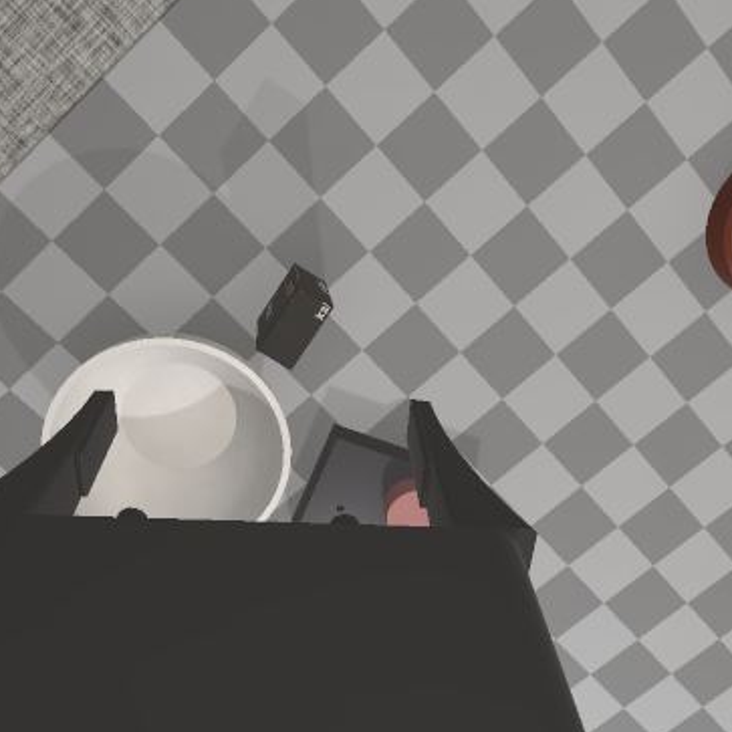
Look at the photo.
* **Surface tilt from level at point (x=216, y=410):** 0°
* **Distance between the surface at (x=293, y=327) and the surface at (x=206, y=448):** 5 inches
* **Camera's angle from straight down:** 21°
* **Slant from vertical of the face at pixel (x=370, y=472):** 90°
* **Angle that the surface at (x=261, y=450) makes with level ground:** 55°
